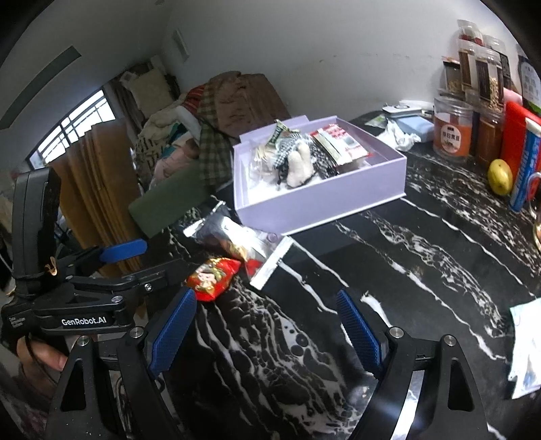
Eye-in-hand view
What's the distance to the point at (252, 113) from the camera position? [inches] Roughly is fine. Don't use digits.
Answer:
Thirty-one inches.
From where this photo was taken, how far away is the point at (401, 107)? [inches] Roughly is fine. Don't use digits.
Answer:
Fourteen inches.
How far does the camera sit from the point at (425, 291)? [inches] Roughly is fine. Don't use digits.
Answer:
Six inches.
Where along the depth axis is the point at (182, 322), counting from the camera? [inches] Roughly is fine. Don't use digits.
Answer:
Four inches.
Which lies at a shorter distance from the camera: the point at (413, 196) or the point at (333, 311)?
Answer:
The point at (333, 311).
